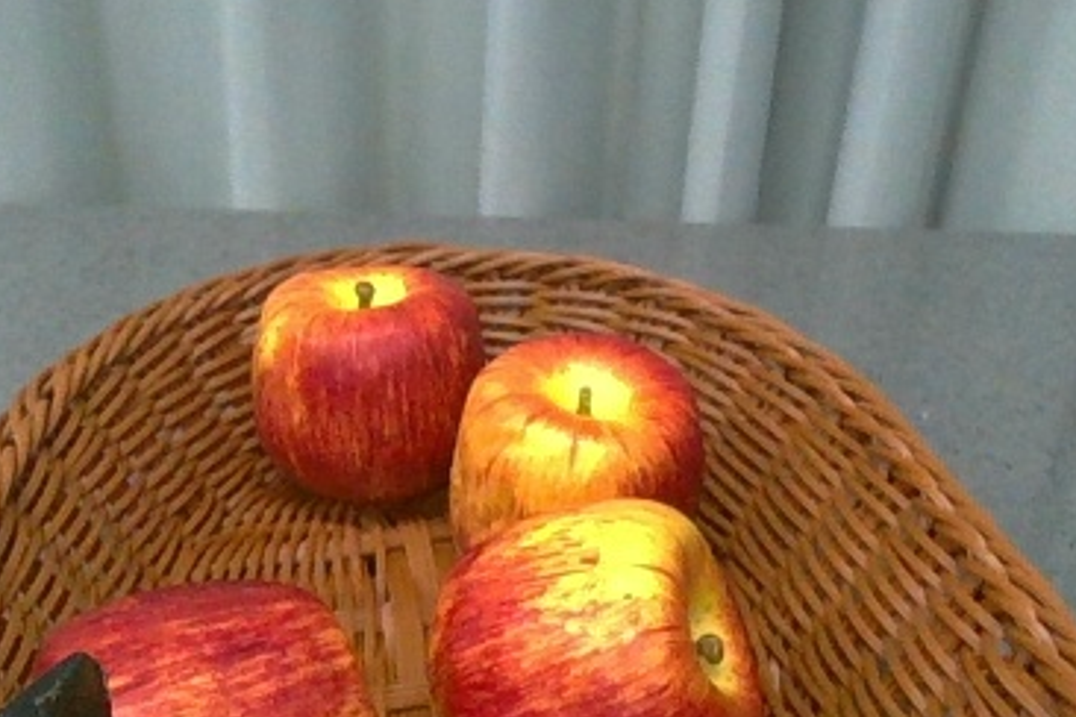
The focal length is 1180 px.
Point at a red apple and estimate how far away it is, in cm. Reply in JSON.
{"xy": [368, 351], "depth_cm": 31.7}
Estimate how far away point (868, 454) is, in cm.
30.0
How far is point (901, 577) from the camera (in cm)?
27.6
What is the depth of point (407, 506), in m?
0.354
